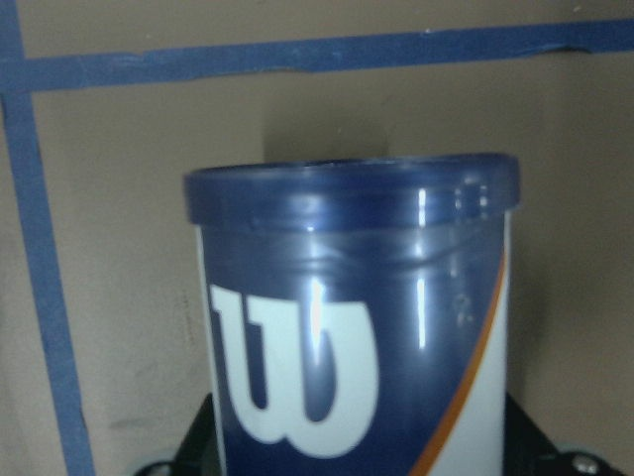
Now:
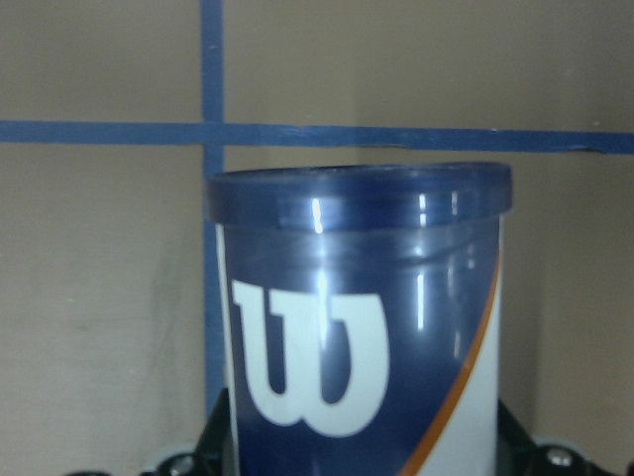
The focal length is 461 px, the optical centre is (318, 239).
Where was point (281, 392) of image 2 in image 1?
moved
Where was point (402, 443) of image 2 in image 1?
moved
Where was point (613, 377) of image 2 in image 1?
[618, 367]
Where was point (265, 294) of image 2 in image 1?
moved
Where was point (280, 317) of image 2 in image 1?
moved
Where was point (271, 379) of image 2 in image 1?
moved
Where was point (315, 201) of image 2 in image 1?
moved
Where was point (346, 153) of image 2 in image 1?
[212, 87]
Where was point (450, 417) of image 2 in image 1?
moved
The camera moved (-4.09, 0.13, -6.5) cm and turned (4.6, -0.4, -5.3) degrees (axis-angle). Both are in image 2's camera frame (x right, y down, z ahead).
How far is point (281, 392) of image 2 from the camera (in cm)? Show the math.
Same point in image 1: it moved, so can't triangulate
Depth ≈ 11.1 cm
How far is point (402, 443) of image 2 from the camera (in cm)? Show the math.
Same point in image 1: it moved, so can't triangulate
Depth ≈ 10.9 cm
